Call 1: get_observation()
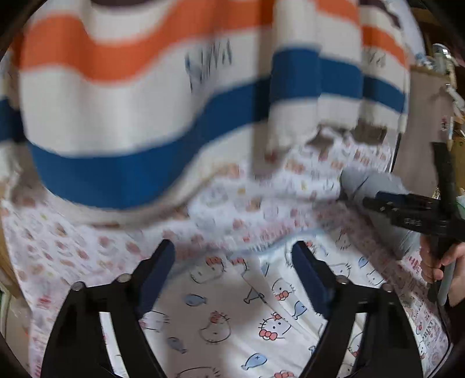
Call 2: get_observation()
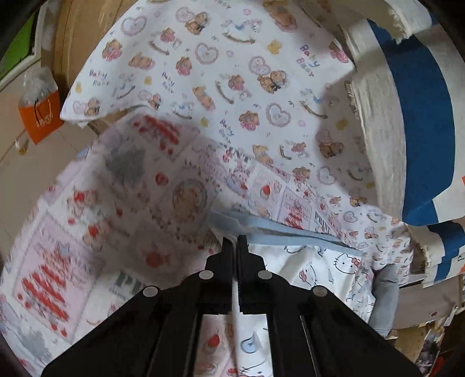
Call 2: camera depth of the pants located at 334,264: 216mm
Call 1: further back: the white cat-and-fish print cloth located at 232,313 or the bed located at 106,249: The bed
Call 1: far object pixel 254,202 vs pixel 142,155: Pixel 254,202
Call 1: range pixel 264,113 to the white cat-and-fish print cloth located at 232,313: 259mm
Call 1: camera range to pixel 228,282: 187mm
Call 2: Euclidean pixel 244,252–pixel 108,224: 86mm
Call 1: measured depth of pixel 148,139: 145mm
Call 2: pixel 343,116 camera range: 177mm
